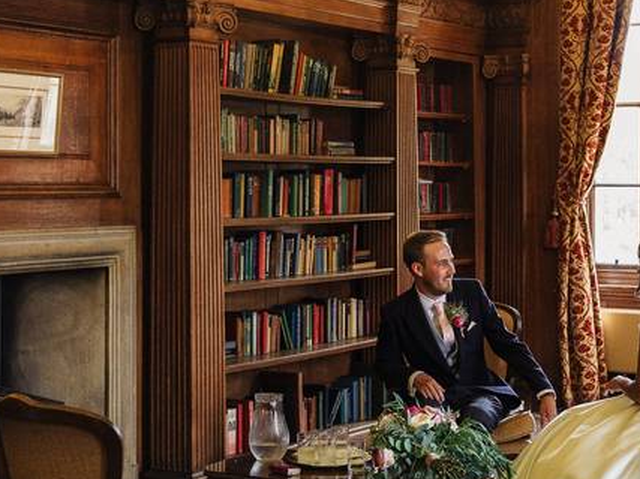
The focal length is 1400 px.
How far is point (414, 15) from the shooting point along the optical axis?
29.5 ft

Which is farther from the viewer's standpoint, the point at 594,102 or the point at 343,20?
the point at 594,102

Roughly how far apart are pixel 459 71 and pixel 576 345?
86.3 inches

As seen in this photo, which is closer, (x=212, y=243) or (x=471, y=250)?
(x=212, y=243)

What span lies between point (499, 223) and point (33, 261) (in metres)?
4.53

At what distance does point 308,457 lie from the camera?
535 cm

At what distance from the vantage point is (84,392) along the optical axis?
23.9 feet

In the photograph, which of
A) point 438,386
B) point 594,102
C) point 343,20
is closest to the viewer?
point 438,386

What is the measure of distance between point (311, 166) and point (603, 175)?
293cm

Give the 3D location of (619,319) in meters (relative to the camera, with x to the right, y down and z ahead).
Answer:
(2.24, 0.60, 10.32)

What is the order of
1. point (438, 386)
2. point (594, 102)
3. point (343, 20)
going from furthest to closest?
point (594, 102)
point (343, 20)
point (438, 386)

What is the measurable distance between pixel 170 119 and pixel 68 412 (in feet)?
11.3

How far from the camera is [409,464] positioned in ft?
16.9

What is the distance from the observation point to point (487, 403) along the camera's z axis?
6476mm

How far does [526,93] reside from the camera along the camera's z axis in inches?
408

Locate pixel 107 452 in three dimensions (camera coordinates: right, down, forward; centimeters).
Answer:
(-60, 61, 400)

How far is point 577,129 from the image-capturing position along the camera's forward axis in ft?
33.4

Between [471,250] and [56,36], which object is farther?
[471,250]

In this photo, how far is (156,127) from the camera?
289 inches

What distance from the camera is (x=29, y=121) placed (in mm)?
6694

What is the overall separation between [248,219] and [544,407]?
2.24 meters

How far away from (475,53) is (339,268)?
2.42m

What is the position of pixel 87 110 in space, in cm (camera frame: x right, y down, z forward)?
(-114, -64, 709)
